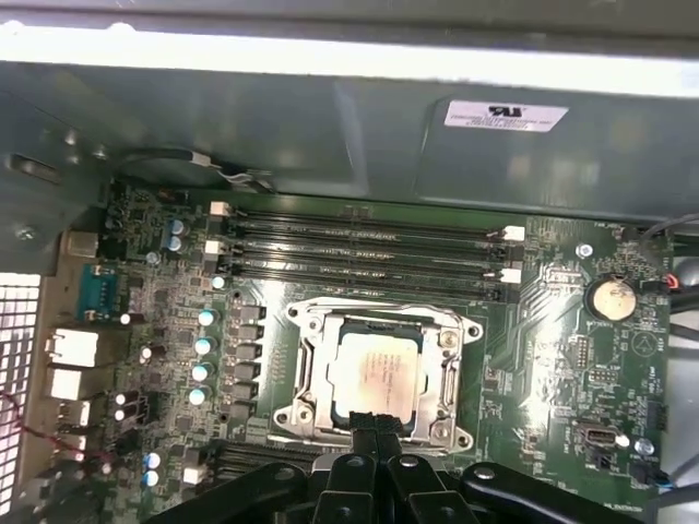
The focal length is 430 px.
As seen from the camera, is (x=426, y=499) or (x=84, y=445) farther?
(x=84, y=445)

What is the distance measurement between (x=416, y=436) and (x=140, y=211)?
0.640 feet

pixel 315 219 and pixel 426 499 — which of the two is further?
pixel 315 219

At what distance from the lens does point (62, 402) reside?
22.5 centimetres

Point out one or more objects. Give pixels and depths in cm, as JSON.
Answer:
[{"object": "cpu", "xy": [377, 366], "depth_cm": 22.0}, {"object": "green motherboard", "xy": [568, 361], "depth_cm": 22.0}]

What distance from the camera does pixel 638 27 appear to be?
0.078 m

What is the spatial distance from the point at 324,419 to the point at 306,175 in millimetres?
124

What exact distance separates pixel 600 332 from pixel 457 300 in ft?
0.243

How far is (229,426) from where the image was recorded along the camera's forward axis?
0.233m

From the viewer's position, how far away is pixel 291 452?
0.228m

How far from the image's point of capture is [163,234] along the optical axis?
243 mm

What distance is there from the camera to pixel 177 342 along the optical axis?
238mm

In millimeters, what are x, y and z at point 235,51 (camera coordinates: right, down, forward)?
(-23, -43, 85)

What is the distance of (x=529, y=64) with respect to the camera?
8.0 centimetres

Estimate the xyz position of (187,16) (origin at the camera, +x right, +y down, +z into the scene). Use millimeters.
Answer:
(-33, -51, 87)

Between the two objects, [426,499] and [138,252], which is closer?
[426,499]

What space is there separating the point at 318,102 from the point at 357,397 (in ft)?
0.490

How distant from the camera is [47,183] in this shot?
17.2 centimetres
